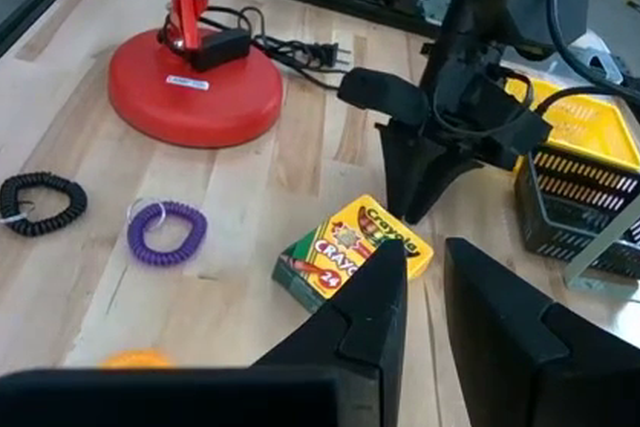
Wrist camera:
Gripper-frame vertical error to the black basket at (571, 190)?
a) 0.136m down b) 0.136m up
a
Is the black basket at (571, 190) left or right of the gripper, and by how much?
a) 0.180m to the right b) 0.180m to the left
a
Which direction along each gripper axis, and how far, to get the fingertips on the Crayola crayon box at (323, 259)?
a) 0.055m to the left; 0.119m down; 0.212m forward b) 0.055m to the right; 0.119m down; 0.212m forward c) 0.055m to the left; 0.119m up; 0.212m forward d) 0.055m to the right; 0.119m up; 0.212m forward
a
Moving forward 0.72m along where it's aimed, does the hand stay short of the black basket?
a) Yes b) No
b
